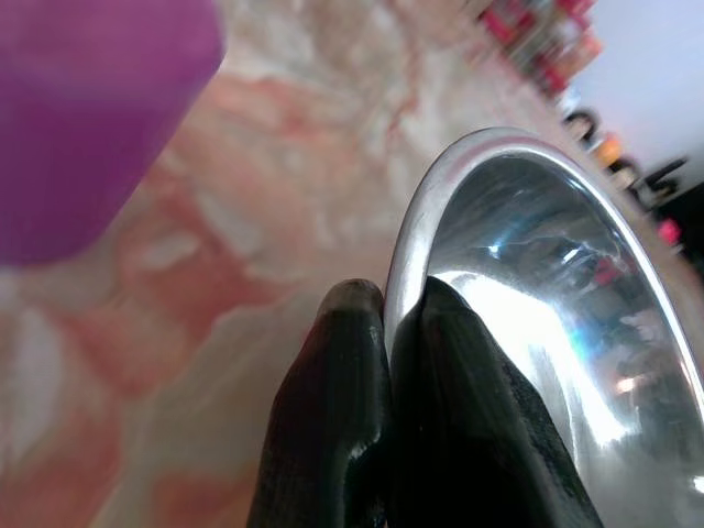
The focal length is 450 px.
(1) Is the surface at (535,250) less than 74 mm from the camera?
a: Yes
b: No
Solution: b
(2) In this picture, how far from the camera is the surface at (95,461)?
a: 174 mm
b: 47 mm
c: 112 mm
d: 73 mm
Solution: c
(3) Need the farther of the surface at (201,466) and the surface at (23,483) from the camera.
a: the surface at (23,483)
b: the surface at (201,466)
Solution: b
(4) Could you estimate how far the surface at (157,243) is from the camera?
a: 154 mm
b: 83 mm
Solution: a
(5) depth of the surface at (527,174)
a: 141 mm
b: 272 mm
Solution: a
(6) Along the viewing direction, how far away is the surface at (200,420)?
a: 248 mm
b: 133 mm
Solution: b
